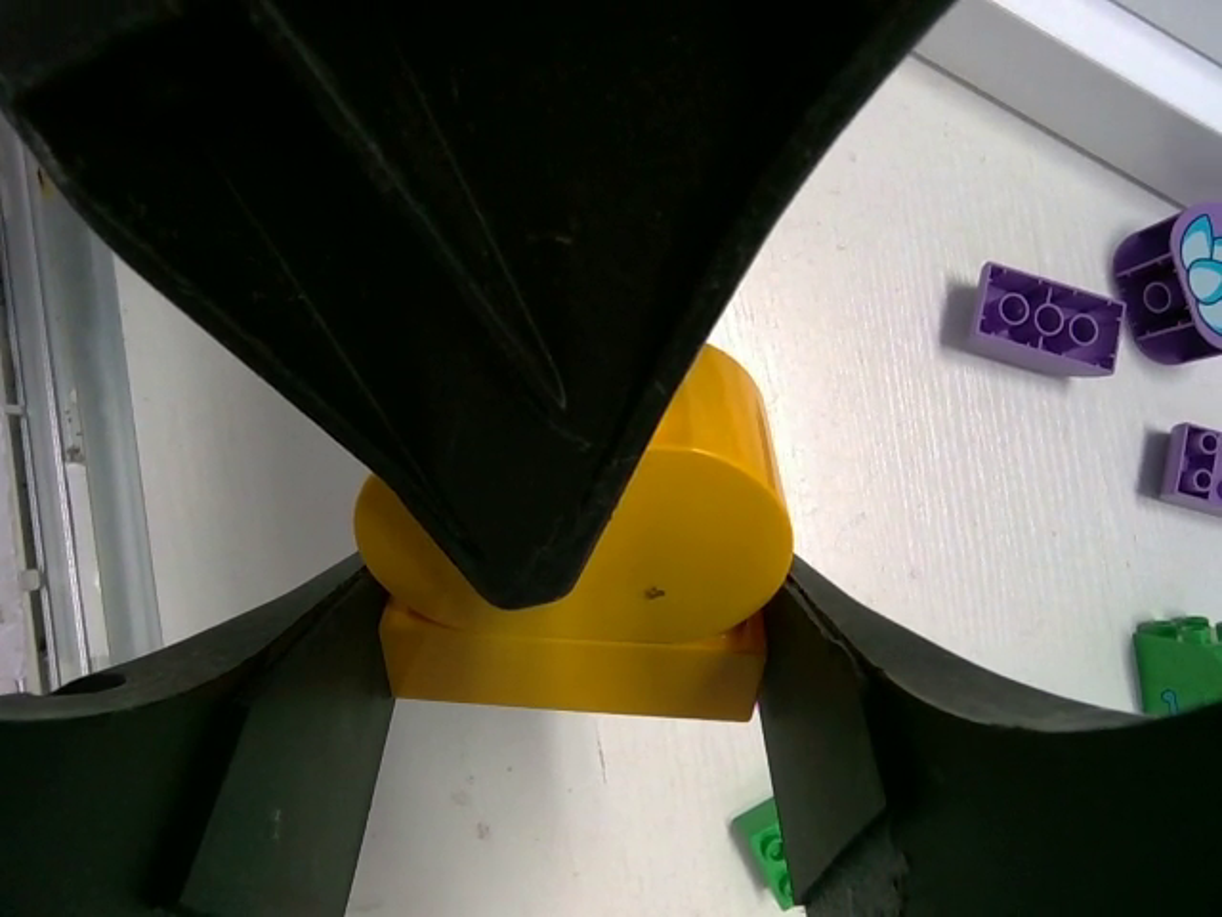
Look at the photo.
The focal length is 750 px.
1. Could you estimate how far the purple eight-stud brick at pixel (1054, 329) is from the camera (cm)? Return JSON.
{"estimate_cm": 31}
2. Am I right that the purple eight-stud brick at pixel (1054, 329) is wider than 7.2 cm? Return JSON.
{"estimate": false}
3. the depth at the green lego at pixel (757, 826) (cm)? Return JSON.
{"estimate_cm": 29}
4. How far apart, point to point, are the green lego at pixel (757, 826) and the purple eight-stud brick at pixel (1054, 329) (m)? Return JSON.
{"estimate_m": 0.23}
